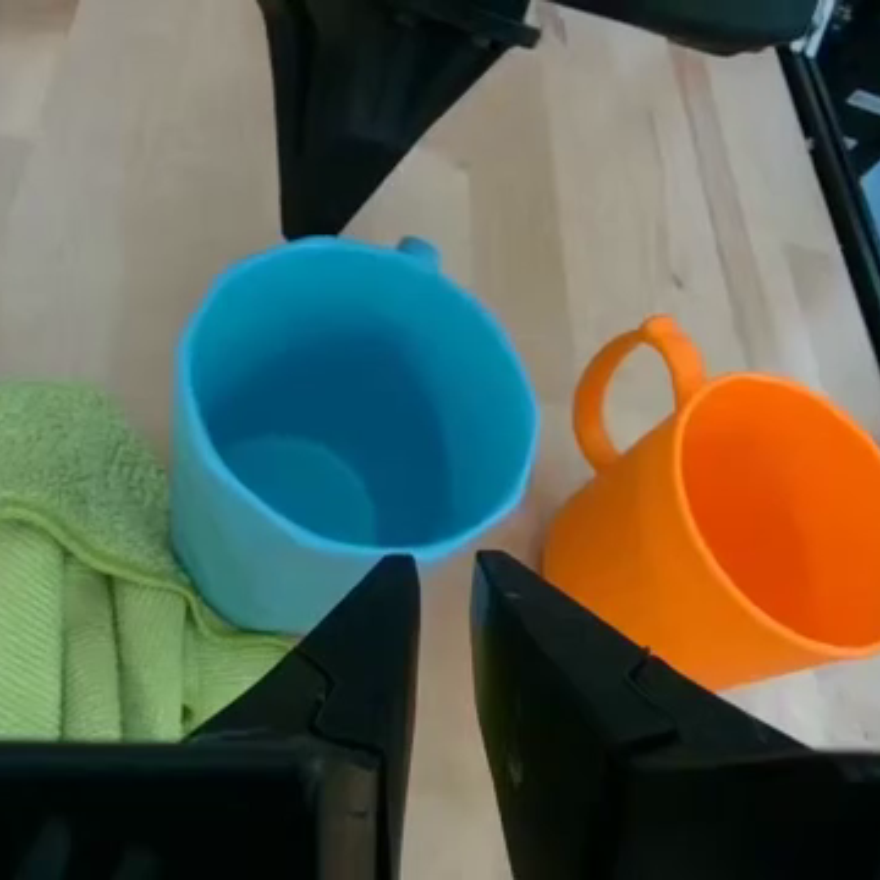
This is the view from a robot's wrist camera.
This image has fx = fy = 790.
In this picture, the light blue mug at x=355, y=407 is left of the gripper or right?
To center on the light blue mug at x=355, y=407, the arm must translate left.
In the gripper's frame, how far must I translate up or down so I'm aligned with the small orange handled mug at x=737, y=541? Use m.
The TCP, moving up or down in the end effector's frame to center on the small orange handled mug at x=737, y=541, needs to go 0.071 m down.
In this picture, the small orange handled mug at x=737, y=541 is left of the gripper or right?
To center on the small orange handled mug at x=737, y=541, the arm must translate right.
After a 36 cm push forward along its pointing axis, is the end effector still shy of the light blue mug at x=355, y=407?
no
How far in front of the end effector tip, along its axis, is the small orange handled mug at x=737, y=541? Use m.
Ignoring sideways offset, the small orange handled mug at x=737, y=541 is ahead of the fingertips along the gripper's axis by 0.155 m.
